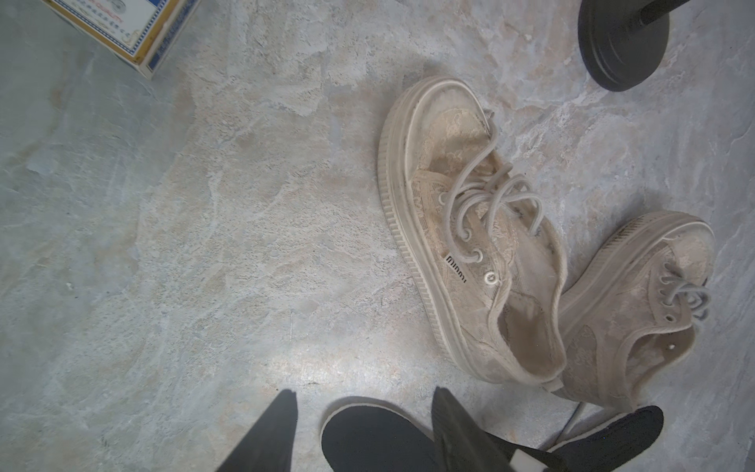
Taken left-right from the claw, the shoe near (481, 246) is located 8 cm to the right.
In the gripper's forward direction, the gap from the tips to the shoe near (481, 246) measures 9 cm.
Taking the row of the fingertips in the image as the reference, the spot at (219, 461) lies below it.
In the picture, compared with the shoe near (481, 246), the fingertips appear lower.
